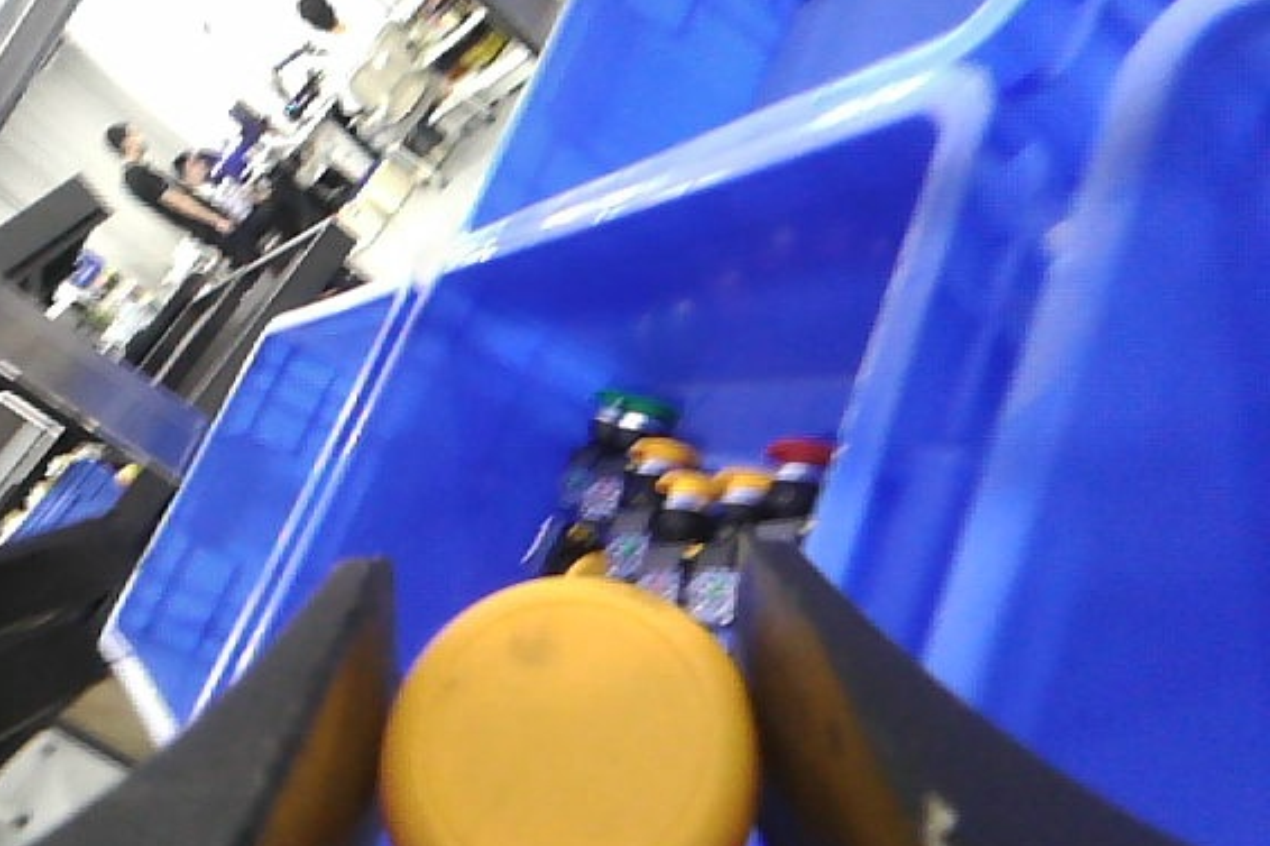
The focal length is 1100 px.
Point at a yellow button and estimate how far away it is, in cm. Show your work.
Pixel: (573, 764)
Opposite edges: (389, 724), (755, 724)
Span in pixels = 755 − 389 = 366 px
Real span ≈ 3.3 cm
Depth = focal length × real span / span in pixels = 1100 × 3.3 / 366 = 9.9 cm
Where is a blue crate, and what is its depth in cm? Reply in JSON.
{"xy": [375, 427], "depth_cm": 63.1}
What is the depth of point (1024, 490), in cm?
22.1
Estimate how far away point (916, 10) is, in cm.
64.9
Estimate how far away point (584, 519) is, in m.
0.64
